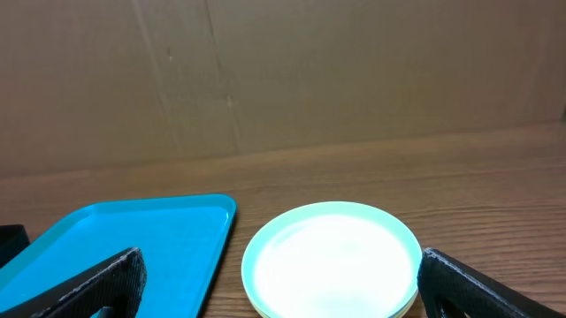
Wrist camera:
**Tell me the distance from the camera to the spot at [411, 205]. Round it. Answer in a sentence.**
The camera sees the spot at [411, 205] at a depth of 0.40 m.

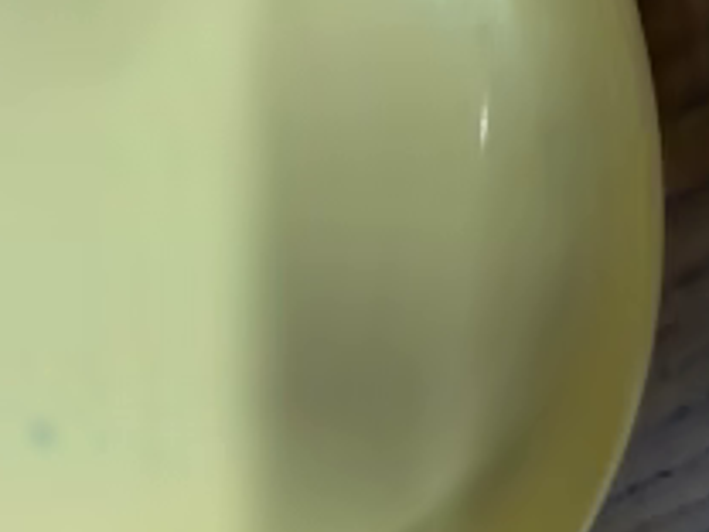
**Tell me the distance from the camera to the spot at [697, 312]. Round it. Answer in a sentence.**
The camera sees the spot at [697, 312] at a depth of 0.13 m.

